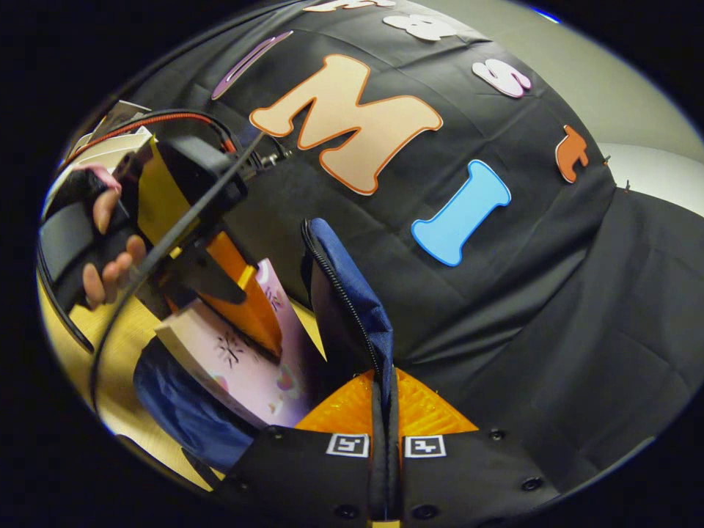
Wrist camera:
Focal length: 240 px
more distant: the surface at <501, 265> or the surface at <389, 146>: The surface at <501, 265>.
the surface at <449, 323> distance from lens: 62.5 centimetres.
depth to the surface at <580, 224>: 51.2 centimetres.
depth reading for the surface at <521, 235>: 53.3 centimetres.
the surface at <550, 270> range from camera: 56.8 centimetres.
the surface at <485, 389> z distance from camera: 62.3 centimetres.
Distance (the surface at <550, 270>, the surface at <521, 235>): 21.0 centimetres.
